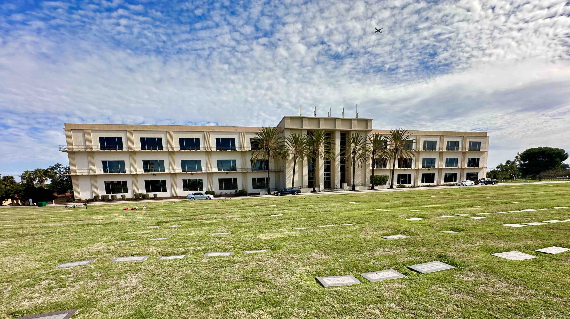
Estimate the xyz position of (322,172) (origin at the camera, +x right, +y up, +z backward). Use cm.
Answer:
(785, -260, -4141)

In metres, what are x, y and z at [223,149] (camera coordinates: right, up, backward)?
(-11.77, 1.97, -38.31)

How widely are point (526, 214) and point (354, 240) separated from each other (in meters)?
9.86

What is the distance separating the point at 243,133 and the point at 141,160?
18412 millimetres

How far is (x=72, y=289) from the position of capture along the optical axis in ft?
13.4

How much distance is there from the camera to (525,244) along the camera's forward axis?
5621 mm

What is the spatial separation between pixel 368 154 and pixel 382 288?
4233 cm

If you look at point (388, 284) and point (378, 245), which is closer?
point (388, 284)

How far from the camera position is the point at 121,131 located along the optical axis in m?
34.3

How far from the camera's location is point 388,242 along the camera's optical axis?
6.34 meters

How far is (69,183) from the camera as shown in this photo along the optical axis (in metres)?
38.1

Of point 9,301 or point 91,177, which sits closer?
point 9,301

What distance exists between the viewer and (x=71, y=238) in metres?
7.98

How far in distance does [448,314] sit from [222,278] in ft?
13.4

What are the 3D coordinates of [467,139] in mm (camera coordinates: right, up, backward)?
(45167, 4944, -49375)

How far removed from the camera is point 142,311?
3.30 metres

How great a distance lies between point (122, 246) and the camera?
6.83 metres

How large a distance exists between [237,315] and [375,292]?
243cm

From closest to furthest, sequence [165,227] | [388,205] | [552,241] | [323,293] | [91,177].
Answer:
1. [323,293]
2. [552,241]
3. [165,227]
4. [388,205]
5. [91,177]

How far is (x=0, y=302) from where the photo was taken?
365 centimetres

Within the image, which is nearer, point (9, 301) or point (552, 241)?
point (9, 301)

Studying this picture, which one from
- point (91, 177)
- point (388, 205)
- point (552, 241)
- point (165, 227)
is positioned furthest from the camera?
point (91, 177)

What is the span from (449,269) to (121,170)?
145 feet
